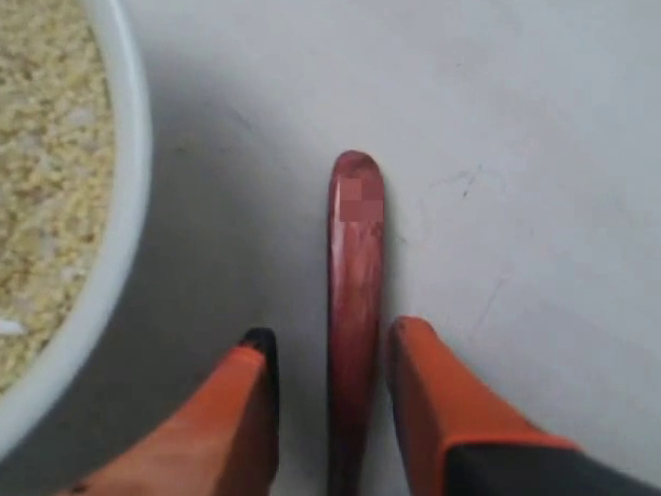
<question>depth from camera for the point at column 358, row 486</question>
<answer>~5.2in</answer>
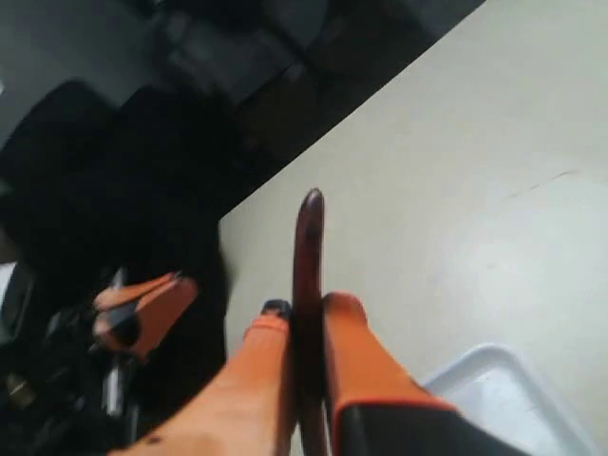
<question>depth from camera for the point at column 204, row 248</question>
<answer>~32.2in</answer>
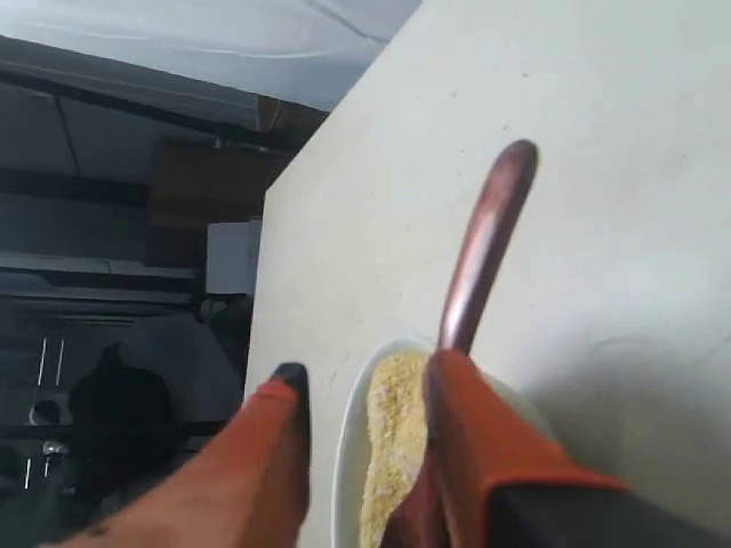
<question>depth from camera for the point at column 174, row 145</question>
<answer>~68.3in</answer>
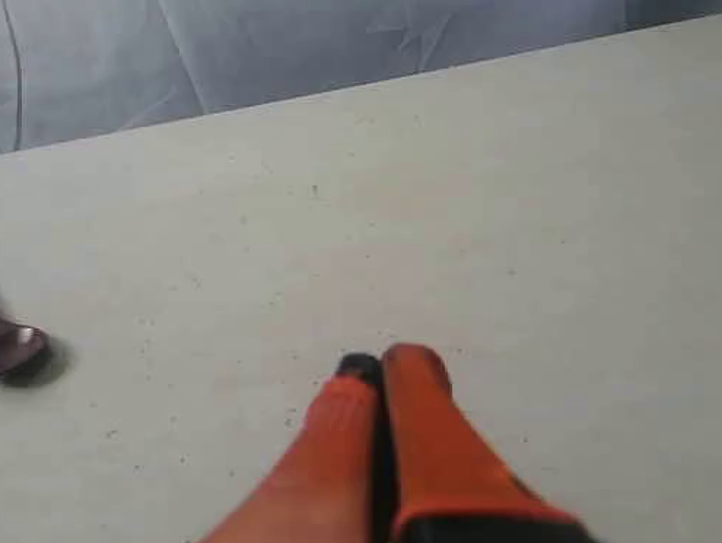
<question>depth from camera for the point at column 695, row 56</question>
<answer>~22.6in</answer>
